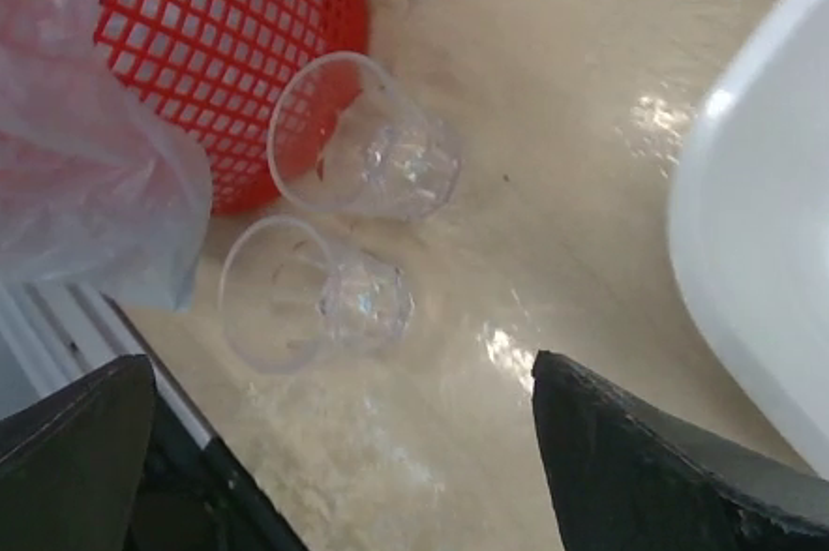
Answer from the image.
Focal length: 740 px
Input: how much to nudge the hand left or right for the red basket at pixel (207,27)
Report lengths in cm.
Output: Left by 4.9 cm.
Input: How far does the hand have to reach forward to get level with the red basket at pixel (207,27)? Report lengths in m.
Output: ~0.162 m.
